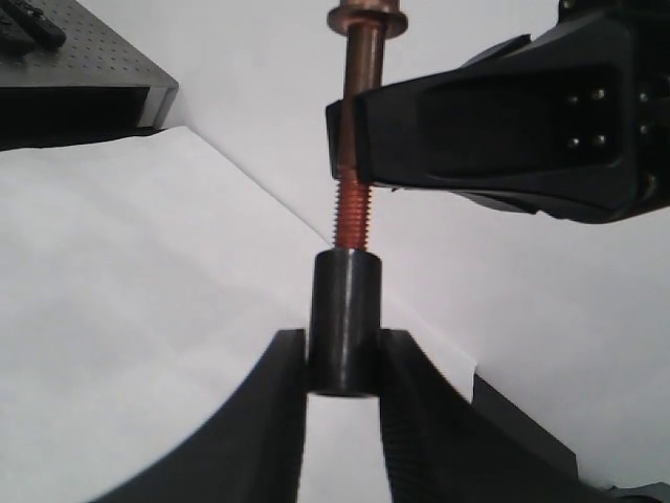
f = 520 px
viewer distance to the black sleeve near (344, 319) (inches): 4.5
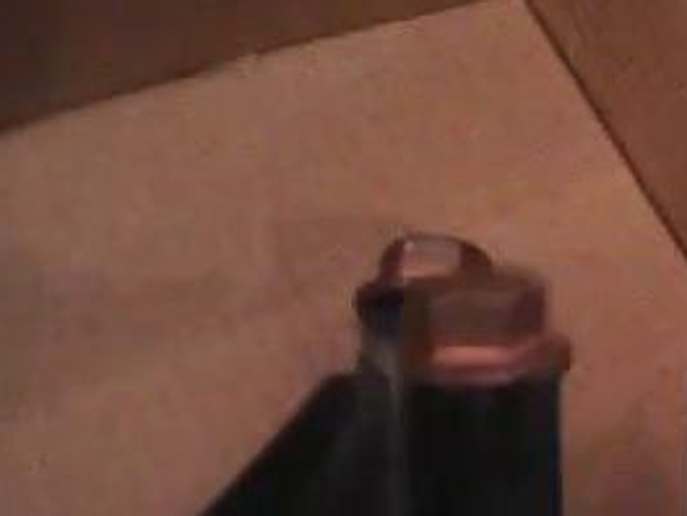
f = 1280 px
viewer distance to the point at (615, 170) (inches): 8.6
